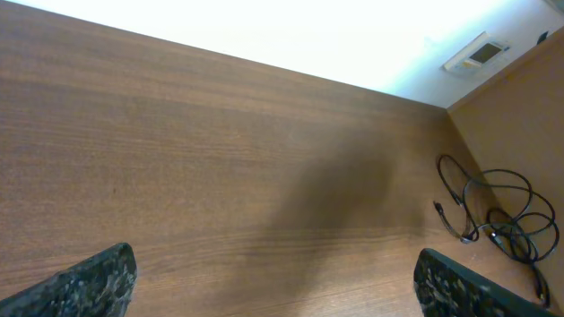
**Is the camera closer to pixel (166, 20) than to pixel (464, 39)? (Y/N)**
Y

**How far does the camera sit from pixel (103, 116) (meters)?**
Depth: 0.419m.

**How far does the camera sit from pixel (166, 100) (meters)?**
About 0.484m from the camera.

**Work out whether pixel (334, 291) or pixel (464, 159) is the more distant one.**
Looks like pixel (464, 159).

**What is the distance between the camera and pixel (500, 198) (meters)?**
0.876m, roughly.

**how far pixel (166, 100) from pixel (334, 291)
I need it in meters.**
Just about 0.414m.

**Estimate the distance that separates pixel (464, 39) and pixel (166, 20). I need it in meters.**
Approximately 0.703m.

